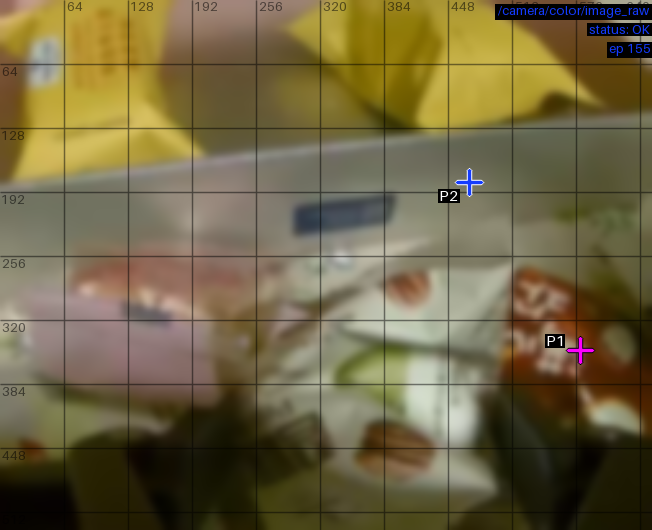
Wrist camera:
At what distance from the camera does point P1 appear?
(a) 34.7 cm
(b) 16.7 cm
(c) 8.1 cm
b
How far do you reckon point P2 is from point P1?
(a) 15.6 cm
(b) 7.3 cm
b
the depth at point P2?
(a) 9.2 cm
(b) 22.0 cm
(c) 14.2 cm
b
